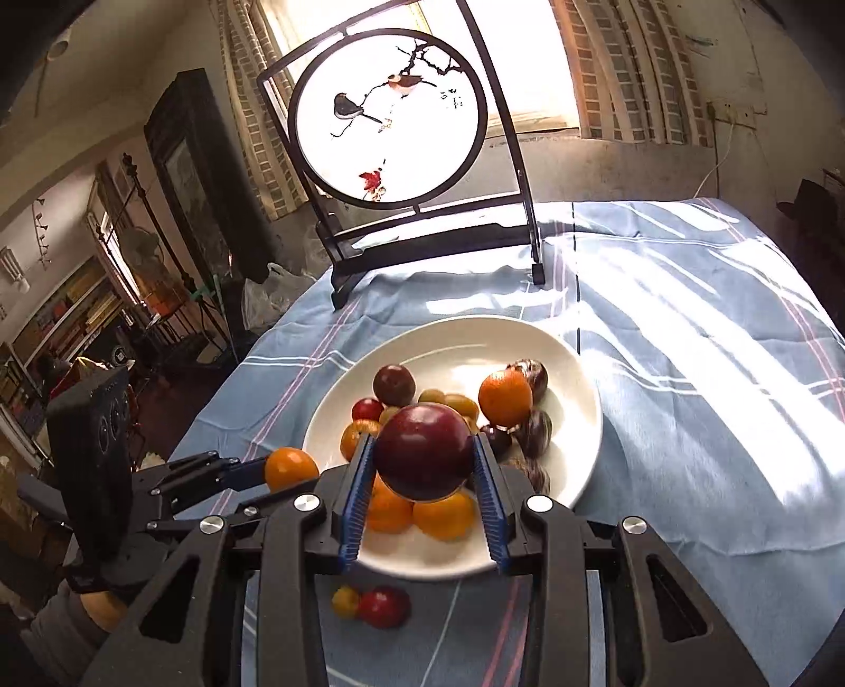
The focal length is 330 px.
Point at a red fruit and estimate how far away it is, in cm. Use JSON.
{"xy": [385, 606], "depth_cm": 16.2}
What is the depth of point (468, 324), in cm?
34.0
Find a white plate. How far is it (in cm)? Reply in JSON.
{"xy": [453, 354], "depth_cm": 34.1}
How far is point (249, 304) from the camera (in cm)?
119.1
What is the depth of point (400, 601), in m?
0.168
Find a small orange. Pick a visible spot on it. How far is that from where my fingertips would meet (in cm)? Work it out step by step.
Where the fingertips would meet: at (427, 449), depth ~ 12.9 cm
Small orange: at (506, 399), depth ~ 22.8 cm
Ahead = object depth - fingertip depth = 22.8 - 12.9 = 9.9 cm
Right of the fingertips ~ 5.7 cm
Down from the fingertips ~ -0.8 cm
Total distance = sqrt(ahead**2 + right**2 + down**2) = sqrt(9.9**2 + 5.7**2 + (-0.8)**2) = 11.5 cm
